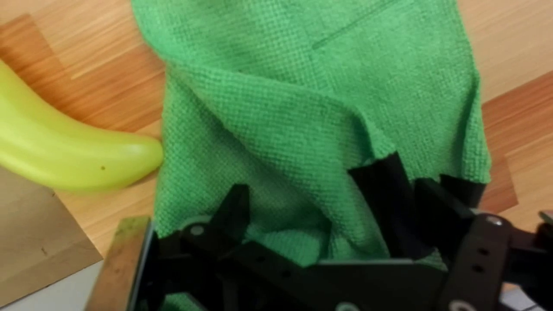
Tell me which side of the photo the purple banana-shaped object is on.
The banana-shaped object is on the left, but it is yellow, not purple.
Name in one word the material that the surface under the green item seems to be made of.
Wood
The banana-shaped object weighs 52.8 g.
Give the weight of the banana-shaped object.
52.8 g
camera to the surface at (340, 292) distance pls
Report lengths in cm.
around 7.4 cm
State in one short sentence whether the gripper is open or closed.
The gripper is open.
